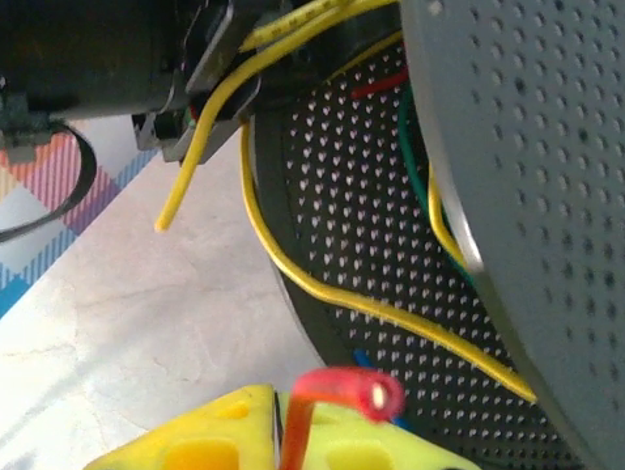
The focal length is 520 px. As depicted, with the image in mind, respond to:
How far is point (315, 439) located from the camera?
7.3 cm

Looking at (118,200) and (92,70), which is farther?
(118,200)

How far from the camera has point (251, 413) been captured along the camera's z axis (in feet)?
0.26

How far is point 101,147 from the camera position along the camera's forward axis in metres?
0.66

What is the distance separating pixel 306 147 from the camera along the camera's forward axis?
131mm

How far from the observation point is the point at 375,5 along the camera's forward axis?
116 millimetres

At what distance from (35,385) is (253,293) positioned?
24.0 cm

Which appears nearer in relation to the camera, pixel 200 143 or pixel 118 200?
pixel 200 143

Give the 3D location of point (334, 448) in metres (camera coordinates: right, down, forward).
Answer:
(0.003, 0.029, 0.072)

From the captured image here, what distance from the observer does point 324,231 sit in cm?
13.3

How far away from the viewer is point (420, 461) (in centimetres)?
6.8

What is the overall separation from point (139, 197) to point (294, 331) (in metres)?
0.30

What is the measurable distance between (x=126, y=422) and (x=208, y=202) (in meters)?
0.24

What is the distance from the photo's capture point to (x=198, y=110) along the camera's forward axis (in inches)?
4.74

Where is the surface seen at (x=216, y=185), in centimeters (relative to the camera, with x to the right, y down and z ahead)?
(-11.0, -5.7, 58.1)

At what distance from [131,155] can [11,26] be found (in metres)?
0.64

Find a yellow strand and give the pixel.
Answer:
[301, 282]

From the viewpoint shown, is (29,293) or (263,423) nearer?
(263,423)

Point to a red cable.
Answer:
(343,393)
